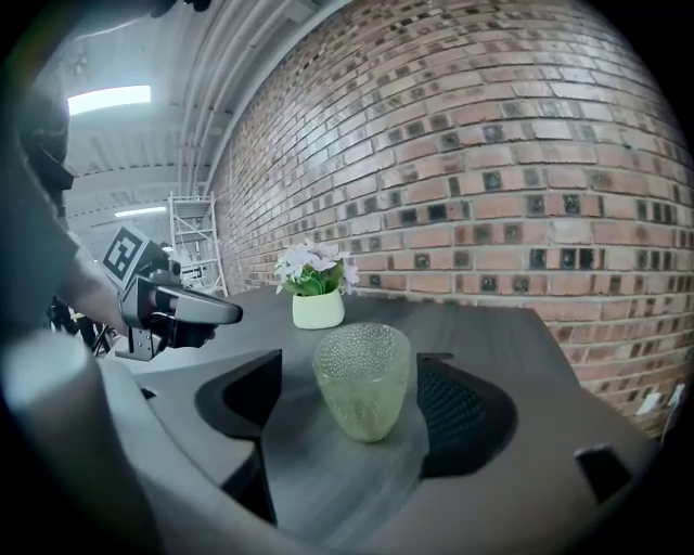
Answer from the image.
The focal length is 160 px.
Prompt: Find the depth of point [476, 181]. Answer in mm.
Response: ~291 mm

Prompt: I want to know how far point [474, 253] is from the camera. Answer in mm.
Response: ~332 mm

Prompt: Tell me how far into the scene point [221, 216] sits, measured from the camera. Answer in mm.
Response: ~1661 mm

